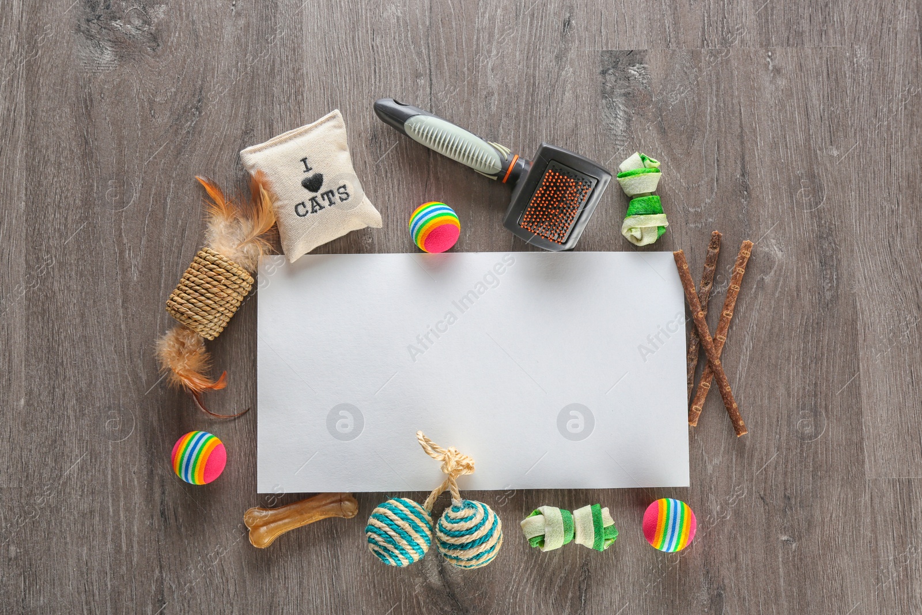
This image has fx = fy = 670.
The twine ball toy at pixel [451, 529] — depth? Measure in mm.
456 millimeters
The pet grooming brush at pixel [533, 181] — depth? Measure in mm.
482 millimeters
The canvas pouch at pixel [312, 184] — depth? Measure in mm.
486 millimeters
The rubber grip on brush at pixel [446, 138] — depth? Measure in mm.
486 millimeters
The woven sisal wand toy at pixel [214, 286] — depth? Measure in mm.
482 millimeters
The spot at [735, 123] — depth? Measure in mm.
513 millimeters
